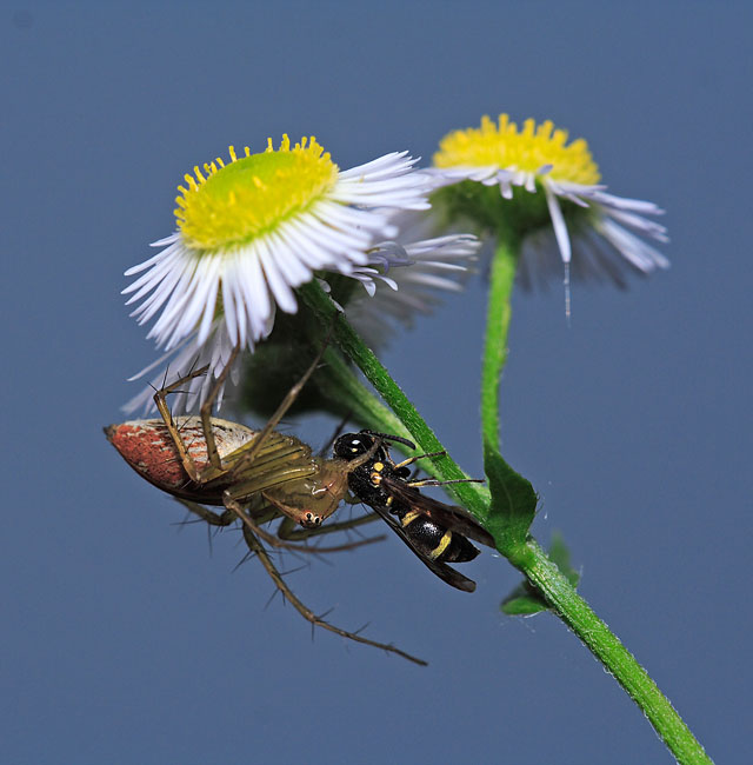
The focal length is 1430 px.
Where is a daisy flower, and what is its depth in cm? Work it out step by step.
Pixel: (265, 241)
Edges: (138, 319), (406, 154)
Size in pixels = √((406 − 138)² + (319 − 154)²) = 315 px
Actual size ≈ 1.5 cm
Distance = focal length × actual size ÷ size in pixels = 1430 × 1.5 ÷ 315 = 6.8 cm
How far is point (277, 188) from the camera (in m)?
0.070
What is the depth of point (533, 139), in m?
0.087
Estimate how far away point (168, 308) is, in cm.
7.1
